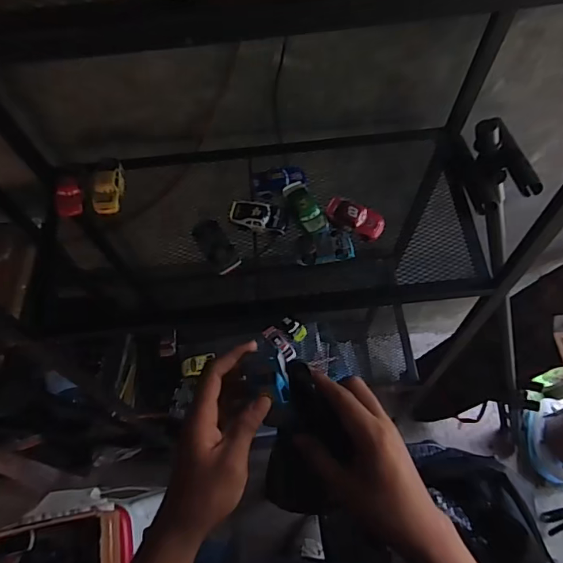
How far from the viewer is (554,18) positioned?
0.50 metres

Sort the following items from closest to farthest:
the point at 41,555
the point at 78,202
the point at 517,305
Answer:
the point at 78,202
the point at 41,555
the point at 517,305

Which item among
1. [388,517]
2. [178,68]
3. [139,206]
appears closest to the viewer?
[388,517]

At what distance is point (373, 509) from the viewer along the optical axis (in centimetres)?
35.3

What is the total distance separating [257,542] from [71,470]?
546mm

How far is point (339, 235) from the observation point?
1.747 ft

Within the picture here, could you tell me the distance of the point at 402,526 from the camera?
13.38 inches

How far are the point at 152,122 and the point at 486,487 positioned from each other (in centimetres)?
77.5

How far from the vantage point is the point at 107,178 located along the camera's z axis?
567mm

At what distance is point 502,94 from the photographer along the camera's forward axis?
0.58 meters

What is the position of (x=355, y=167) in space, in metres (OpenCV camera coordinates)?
(0.120, -0.185, 0.721)

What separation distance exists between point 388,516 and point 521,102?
54.4 cm

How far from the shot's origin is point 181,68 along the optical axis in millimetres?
523

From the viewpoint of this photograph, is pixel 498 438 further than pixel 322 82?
Yes

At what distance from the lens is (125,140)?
616 millimetres

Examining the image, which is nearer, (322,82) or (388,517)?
(388,517)

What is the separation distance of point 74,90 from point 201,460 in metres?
0.46

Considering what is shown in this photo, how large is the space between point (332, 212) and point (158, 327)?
1.940 ft

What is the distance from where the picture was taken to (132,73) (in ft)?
1.73

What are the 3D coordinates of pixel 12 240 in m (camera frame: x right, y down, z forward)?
(-0.402, -0.061, 0.667)

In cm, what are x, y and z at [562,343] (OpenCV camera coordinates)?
(45.7, 10.1, 72.5)

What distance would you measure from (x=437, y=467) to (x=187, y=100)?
2.362 ft

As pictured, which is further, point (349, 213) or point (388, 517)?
point (349, 213)
